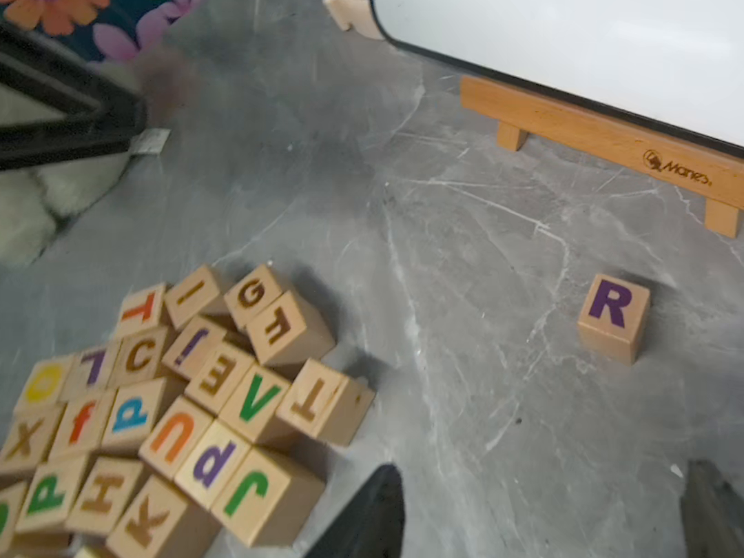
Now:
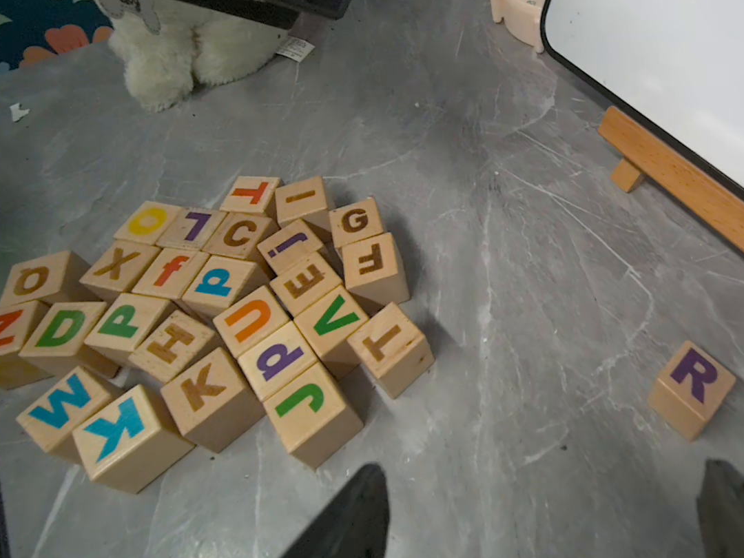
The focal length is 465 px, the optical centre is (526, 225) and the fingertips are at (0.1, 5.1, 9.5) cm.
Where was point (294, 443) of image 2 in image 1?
[251, 535]
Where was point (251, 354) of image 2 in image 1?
[185, 469]
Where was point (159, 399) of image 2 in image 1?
[107, 552]
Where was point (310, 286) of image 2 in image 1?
[225, 378]
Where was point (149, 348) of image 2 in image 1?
[82, 507]
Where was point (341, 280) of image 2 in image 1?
[254, 359]
